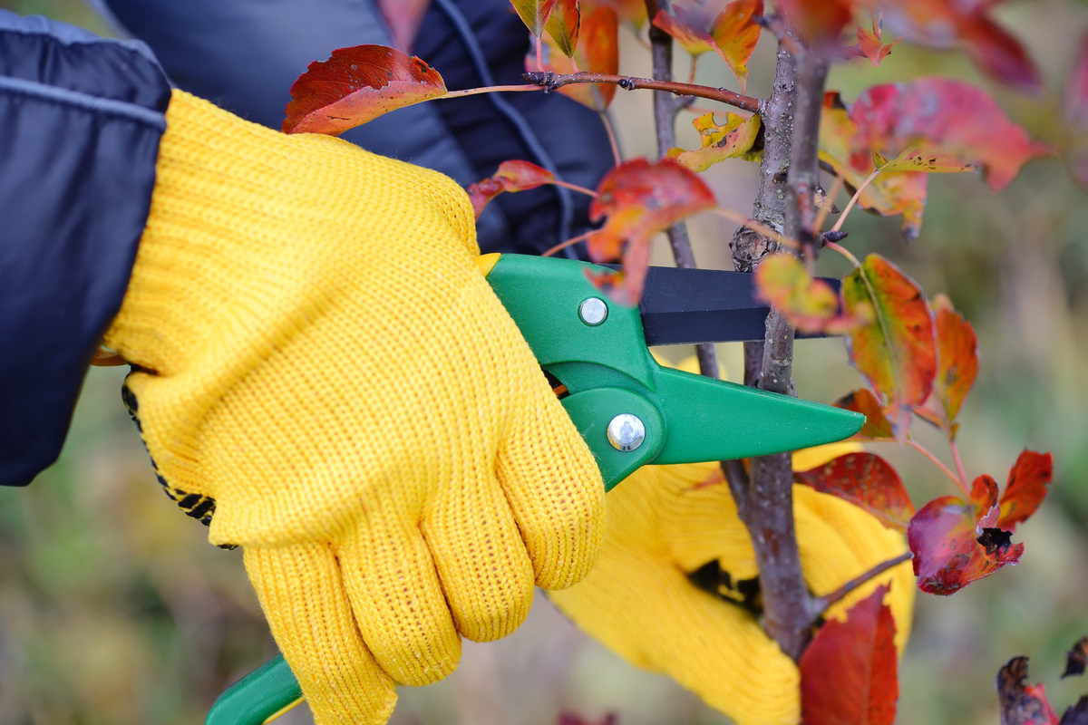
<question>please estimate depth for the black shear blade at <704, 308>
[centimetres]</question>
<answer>29.8</answer>
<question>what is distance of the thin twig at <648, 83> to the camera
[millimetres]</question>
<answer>270</answer>
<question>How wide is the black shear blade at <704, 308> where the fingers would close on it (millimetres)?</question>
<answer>22</answer>
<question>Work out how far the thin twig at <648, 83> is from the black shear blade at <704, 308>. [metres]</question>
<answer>0.070</answer>
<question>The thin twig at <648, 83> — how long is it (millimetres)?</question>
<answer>65</answer>
